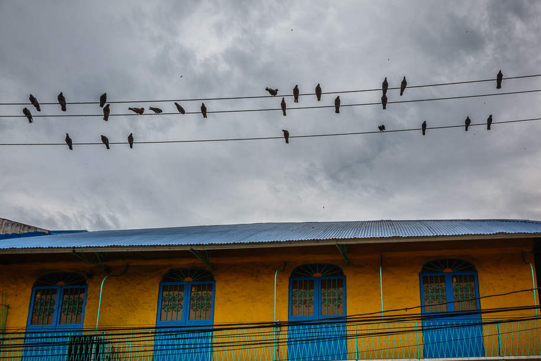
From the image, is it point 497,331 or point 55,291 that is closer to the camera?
point 497,331

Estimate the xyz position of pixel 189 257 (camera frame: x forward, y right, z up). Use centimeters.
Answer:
(1560, -224, -212)

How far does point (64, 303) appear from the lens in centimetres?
1563

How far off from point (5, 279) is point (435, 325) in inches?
461

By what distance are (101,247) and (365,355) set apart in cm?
713

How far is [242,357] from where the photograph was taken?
14060 millimetres

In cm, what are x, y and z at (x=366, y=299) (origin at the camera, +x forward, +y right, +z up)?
(1440, 244, -300)

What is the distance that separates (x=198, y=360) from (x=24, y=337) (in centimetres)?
488

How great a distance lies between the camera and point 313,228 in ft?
56.1

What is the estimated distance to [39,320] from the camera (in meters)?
15.5

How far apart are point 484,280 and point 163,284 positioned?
8.31m

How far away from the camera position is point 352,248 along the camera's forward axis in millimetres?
14898

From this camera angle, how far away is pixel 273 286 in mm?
14948

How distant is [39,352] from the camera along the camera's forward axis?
1485 cm

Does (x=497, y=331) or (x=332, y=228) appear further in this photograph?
(x=332, y=228)

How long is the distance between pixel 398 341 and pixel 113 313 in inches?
293

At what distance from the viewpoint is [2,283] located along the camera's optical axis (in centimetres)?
1603

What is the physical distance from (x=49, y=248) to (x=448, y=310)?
10.2 m

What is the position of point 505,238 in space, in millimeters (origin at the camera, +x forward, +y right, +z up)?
(13880, 5719, -1414)

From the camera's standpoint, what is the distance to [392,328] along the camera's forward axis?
13779 millimetres
